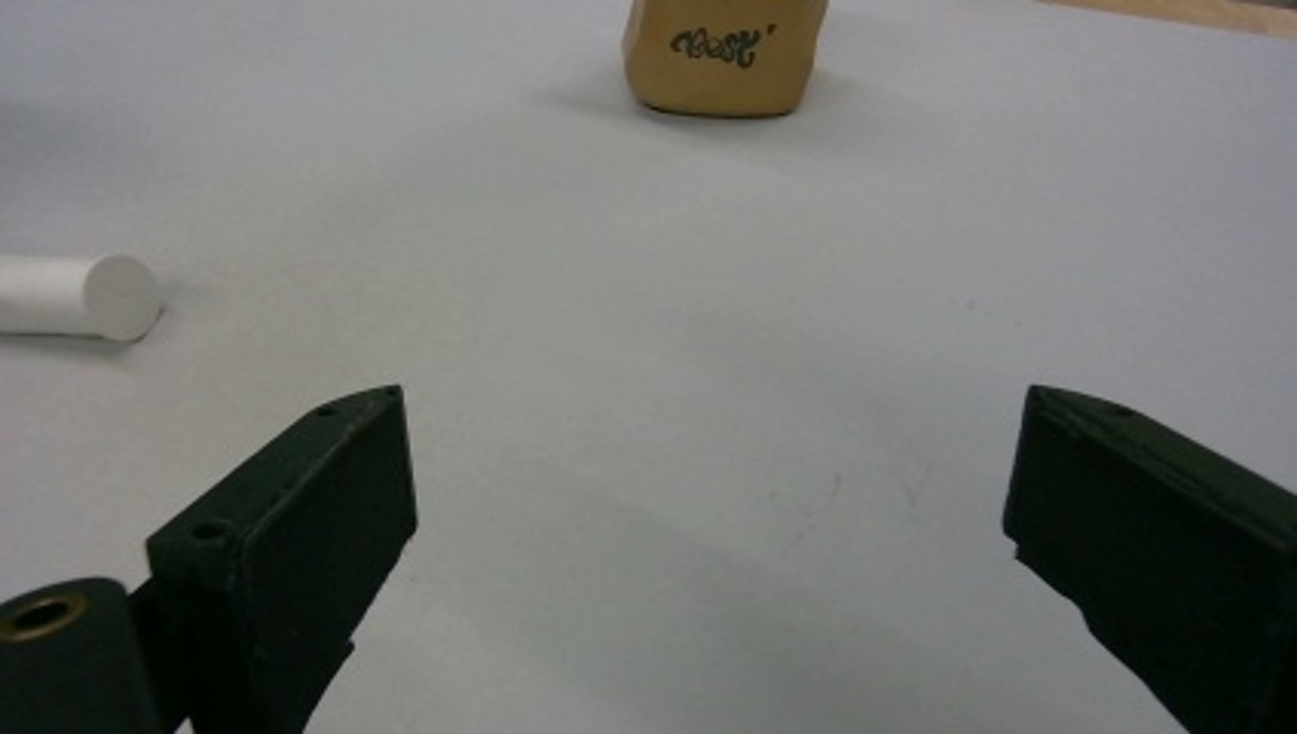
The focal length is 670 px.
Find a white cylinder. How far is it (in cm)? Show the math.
Pixel: (84, 298)
Edges: (81, 258), (81, 334)
Span in pixels = 334 - 258 = 76 px
True span ≈ 2.3 cm
Distance = focal length · true span / span in pixels = 670 · 2.3 / 76 = 20.3 cm
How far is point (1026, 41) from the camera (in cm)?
31.0
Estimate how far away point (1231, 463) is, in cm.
7.0
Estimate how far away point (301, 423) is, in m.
0.079
